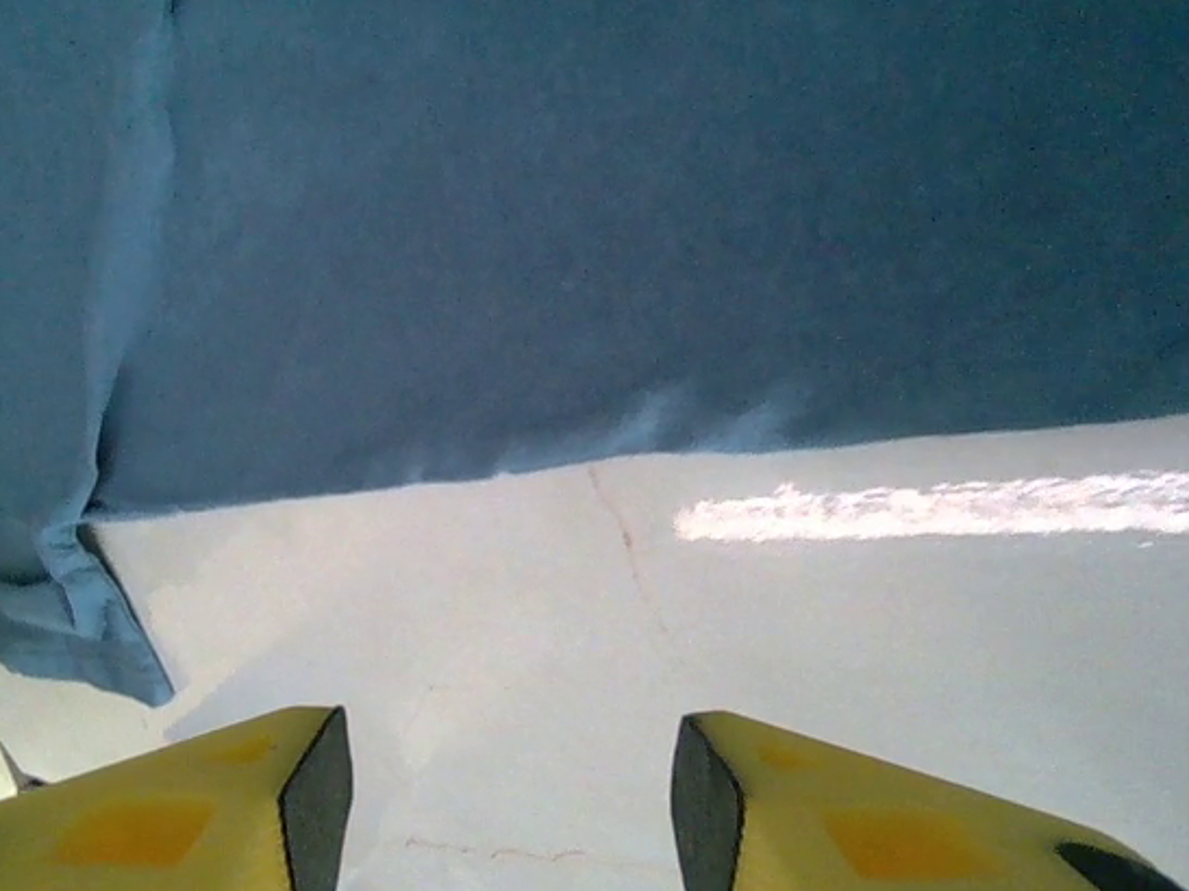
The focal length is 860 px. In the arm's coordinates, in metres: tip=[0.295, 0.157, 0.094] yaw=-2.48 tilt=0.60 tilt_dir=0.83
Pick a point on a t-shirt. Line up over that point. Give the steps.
T-shirt: pixel (572, 183)
Going straight down, the gripper lands at: (764, 437)
Error right in the picture ≈ -0.040 m
Error up in the picture ≈ 0.038 m
Picture right, in the arm's axes = (cos(yaw), sin(yaw)) = (cos(-2.48), sin(-2.48)) = (-0.789, -0.614)
Picture up, in the arm's axes = (-sin(yaw), cos(yaw)) = (0.614, -0.789)
Move = error right × picture right + error up × picture up = -0.040 × (-0.789, -0.614) + 0.038 × (0.614, -0.789) = (0.055, -0.005) m
New position = tip + move = (0.295, 0.157) + (0.055, -0.005) = (0.350, 0.152) m
Length of the move = √(0.055² + (-0.005)²) = 0.055 m
Lined up before moving (within 0.02 m)? 0.055 ≥ 0.02, so no
